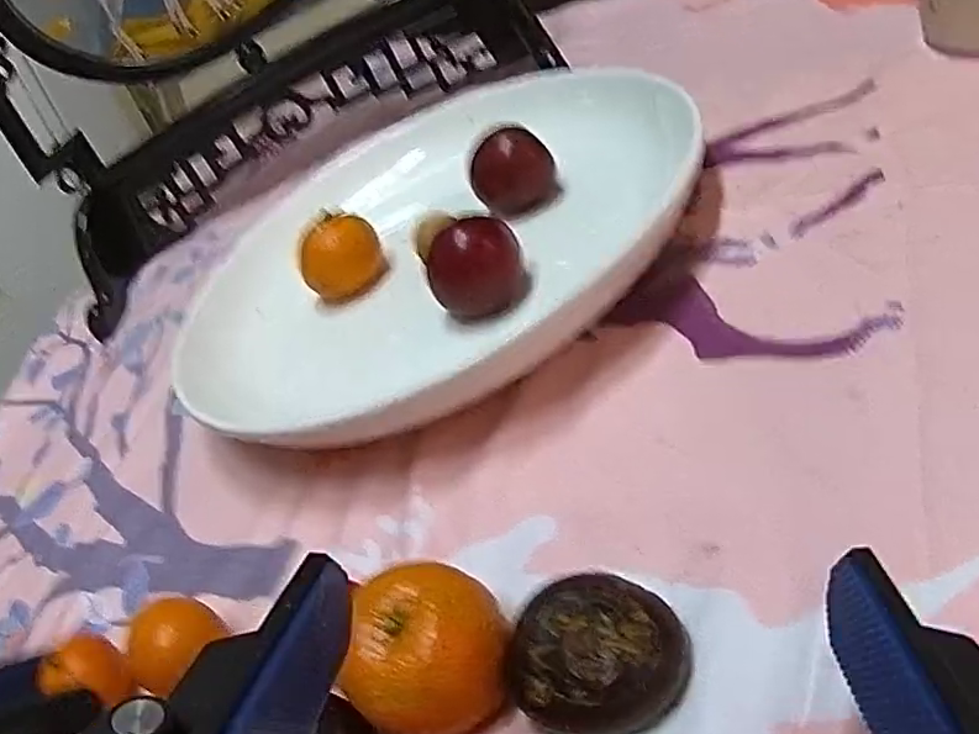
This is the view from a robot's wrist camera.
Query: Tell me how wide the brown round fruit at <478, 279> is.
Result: 1.4 in or so.
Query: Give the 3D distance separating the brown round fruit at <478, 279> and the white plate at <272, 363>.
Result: Around 4.8 in.
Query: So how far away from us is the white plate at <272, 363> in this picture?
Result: The camera is 12.9 in from the white plate at <272, 363>.
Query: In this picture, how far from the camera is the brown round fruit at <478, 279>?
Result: About 10.7 in.
